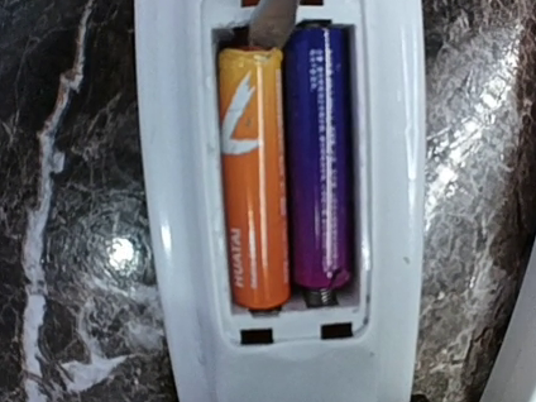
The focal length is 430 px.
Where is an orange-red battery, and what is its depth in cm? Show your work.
Pixel: (252, 121)
Endpoints: (249, 50), (259, 309)
Apparent size = sqrt((259 - 249)^2 + (309 - 50)^2) = 259 px
Real size: about 4.2 cm
Depth = focal length * real size / apparent size = 430 * 4.2 / 259 = 7.0 cm
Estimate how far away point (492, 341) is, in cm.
9.7
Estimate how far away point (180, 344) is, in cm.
7.5
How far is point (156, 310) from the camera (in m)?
0.089
